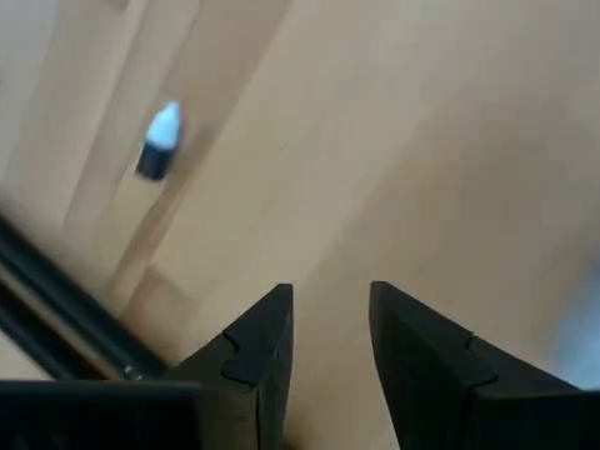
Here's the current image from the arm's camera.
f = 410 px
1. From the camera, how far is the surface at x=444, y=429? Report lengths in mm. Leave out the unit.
65
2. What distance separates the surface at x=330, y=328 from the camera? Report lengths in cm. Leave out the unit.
24.8
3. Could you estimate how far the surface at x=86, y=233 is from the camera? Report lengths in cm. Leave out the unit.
29.0
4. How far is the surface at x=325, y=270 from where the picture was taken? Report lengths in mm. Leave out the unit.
241
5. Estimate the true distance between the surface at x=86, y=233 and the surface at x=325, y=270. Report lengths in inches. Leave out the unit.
7.1
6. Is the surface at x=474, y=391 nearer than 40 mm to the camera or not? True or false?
false
